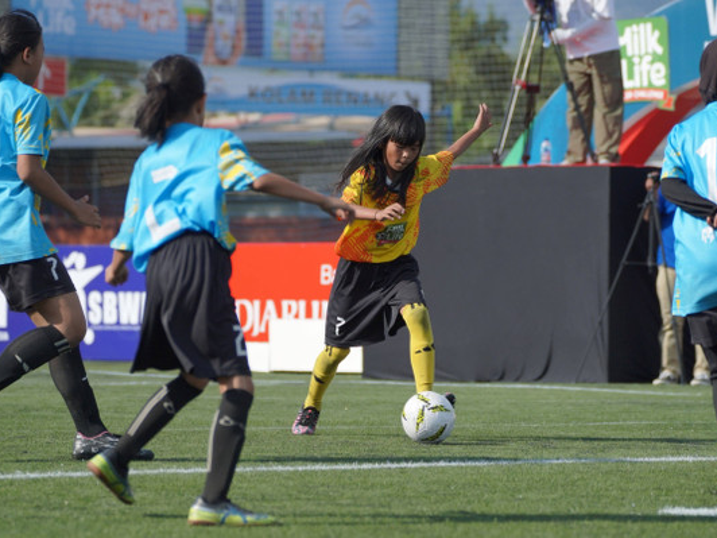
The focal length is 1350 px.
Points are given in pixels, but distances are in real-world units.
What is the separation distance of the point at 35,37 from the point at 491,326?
25.2 ft

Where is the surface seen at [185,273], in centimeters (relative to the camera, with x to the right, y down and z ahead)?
(-62, 1, 479)

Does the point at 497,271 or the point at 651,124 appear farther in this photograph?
the point at 651,124

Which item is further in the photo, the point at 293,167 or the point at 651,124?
the point at 293,167

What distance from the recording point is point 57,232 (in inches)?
1524

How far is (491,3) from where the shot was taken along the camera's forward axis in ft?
133

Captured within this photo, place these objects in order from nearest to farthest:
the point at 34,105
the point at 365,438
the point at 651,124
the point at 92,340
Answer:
the point at 34,105
the point at 365,438
the point at 92,340
the point at 651,124

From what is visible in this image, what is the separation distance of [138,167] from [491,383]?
28.5 feet

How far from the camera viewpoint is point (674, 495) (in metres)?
5.48

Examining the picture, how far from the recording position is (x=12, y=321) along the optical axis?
1745cm

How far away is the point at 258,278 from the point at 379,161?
8.56 metres

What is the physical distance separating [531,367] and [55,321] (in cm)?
752

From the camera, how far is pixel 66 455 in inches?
268

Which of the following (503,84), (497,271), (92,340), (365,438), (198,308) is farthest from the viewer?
(503,84)

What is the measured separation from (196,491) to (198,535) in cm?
106

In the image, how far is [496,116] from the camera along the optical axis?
36.2 meters

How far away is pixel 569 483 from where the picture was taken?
229 inches

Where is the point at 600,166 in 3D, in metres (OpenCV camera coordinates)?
(2.33, -0.99, 12.96)

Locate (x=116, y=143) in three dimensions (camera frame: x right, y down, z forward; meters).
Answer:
(-7.50, -3.89, 41.79)

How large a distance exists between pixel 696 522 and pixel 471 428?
373 centimetres

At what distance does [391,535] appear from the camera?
4.50 metres

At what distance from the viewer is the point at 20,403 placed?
10140 millimetres

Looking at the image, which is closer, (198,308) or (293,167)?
(198,308)
